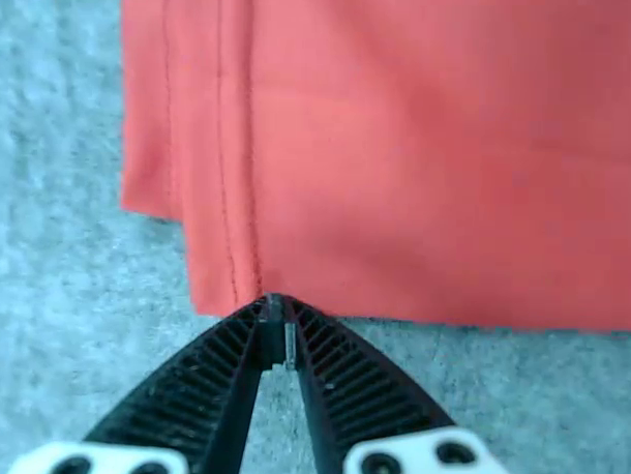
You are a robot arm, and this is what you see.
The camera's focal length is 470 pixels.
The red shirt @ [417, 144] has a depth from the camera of 12.3 centimetres.
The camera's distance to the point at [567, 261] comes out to 13.0 centimetres.
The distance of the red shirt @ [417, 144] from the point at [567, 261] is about 5.2 centimetres.
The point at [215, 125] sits 12.0 centimetres from the camera.
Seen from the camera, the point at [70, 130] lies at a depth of 11.9 centimetres.
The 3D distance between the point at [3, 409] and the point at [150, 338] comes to 5.0 centimetres.
